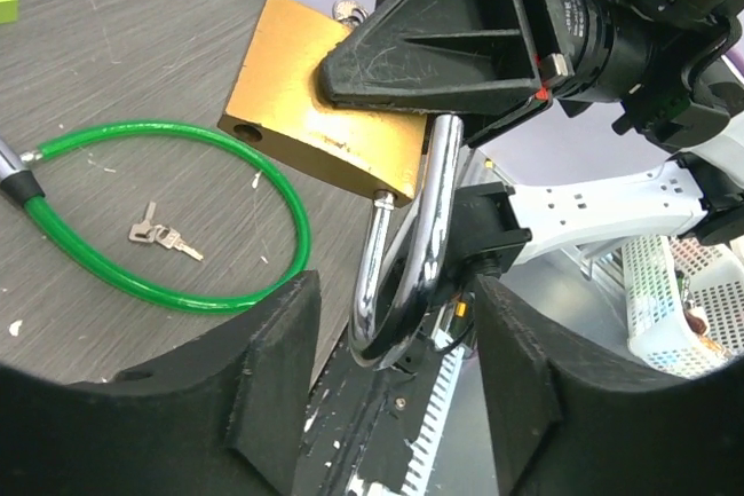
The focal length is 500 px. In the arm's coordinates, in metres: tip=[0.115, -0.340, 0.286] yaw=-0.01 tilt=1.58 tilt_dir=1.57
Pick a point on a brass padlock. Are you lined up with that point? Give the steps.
Brass padlock: pixel (351, 147)
Spot straight below the gripper: (162, 476)
Offset right in the picture ≈ -0.024 m (measured parallel to the ground, though from here the point appears right of the landing spot)
Offset up in the picture ≈ 0.035 m
Picture right, in the arm's axes = (cos(yaw), sin(yaw)) = (cos(-0.01), sin(-0.01)) = (1.000, -0.010)
Picture up, in the arm's axes = (-sin(yaw), cos(yaw)) = (0.010, 1.000)
Move = offset right × picture right + offset up × picture up = -0.024 × (1.000, -0.010) + 0.035 × (0.010, 1.000) = (-0.024, 0.035) m
Goal = tip + move = (0.115, -0.340) + (-0.024, 0.035) = (0.091, -0.305) m
Length of the move = √((-0.024)² + 0.035²) = 0.042 m
Lined up (within 0.02 m)? 0.042 ≥ 0.02, so no
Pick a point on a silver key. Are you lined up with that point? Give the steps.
Silver key: pixel (166, 235)
Spot straight below the gripper: (162, 476)
Offset right in the picture ≈ -0.052 m
Offset up in the picture ≈ 0.170 m
Picture right, in the arm's axes = (cos(yaw), sin(yaw)) = (cos(-0.01), sin(-0.01)) = (1.000, -0.010)
Picture up, in the arm's axes = (-sin(yaw), cos(yaw)) = (0.010, 1.000)
Move = offset right × picture right + offset up × picture up = -0.052 × (1.000, -0.010) + 0.170 × (0.010, 1.000) = (-0.050, 0.171) m
Goal = tip + move = (0.115, -0.340) + (-0.050, 0.171) = (0.065, -0.169) m
Length of the move = √((-0.050)² + 0.171²) = 0.178 m
Lined up (within 0.02 m)? 0.178 ≥ 0.02, so no
